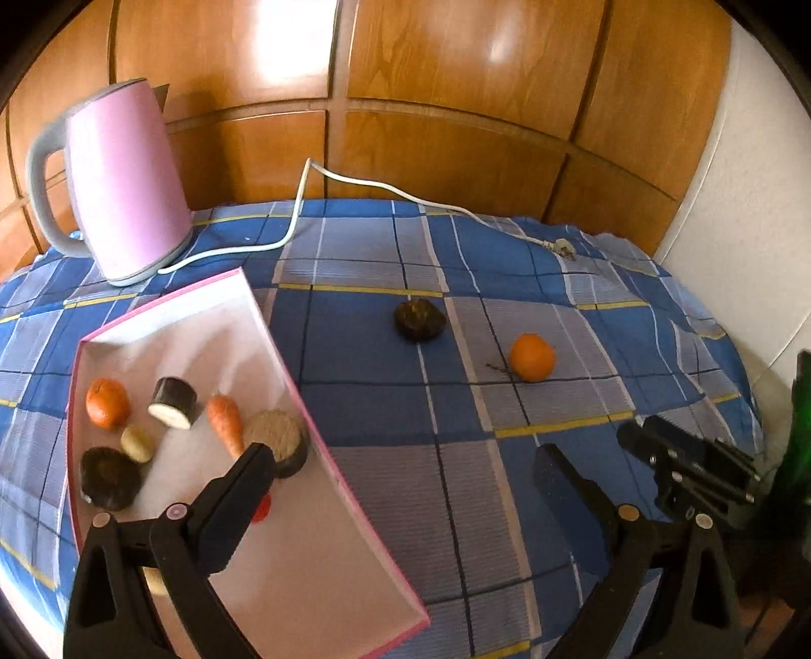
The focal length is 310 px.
Q1. Kindly provide the distance between the aubergine slice located at (173, 402) and the dark brown fruit located at (420, 319).
A) 0.71 metres
B) 0.20 metres
C) 0.38 metres
D) 0.11 metres
A1. B

Q2. distance from camera to the carrot?
A) 0.34 metres
B) 0.08 metres
C) 0.67 metres
D) 0.17 metres
A2. D

Q3. I need to know which of the aubergine slice and the dark brown fruit is farther from the camera.
A) the aubergine slice
B) the dark brown fruit
A3. B

Q4. How broad is the dark brown fruit?
A) 0.02 metres
B) 0.01 metres
C) 0.04 metres
A4. C

